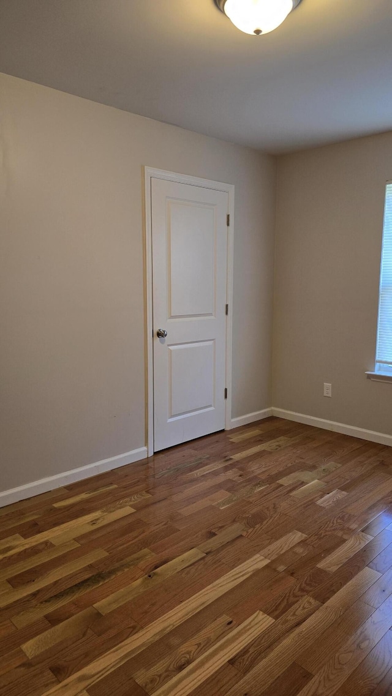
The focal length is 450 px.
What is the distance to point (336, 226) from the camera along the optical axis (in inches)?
152

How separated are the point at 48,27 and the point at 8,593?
2.47 meters

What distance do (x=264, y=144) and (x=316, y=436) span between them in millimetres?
2526

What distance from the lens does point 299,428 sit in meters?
4.16

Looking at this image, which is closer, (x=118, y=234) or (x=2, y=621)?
(x=2, y=621)

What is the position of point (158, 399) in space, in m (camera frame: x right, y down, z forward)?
(-0.29, 0.39, 3.45)

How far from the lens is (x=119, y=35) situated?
2.06 meters

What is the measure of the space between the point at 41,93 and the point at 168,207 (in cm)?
110

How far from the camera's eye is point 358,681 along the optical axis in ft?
4.99

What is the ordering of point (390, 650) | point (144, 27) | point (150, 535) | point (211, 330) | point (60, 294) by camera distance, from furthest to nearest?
point (211, 330)
point (60, 294)
point (150, 535)
point (144, 27)
point (390, 650)

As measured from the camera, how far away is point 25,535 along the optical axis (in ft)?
7.79

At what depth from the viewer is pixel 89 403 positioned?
9.95ft

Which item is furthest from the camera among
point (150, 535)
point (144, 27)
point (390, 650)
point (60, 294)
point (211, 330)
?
point (211, 330)

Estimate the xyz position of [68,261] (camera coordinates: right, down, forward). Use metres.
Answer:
(-0.80, -0.54, 2.82)

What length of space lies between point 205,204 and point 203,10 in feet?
5.77

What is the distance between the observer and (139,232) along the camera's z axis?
10.5 feet

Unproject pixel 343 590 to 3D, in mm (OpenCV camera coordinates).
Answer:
(641, 1055, 1962)

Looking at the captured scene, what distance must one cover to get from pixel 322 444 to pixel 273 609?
6.64 feet

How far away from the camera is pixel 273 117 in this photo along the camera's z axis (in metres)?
3.10

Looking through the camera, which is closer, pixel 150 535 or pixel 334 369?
pixel 150 535

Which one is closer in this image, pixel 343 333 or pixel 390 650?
pixel 390 650

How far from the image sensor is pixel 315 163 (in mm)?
3941

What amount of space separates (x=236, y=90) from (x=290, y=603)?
106 inches
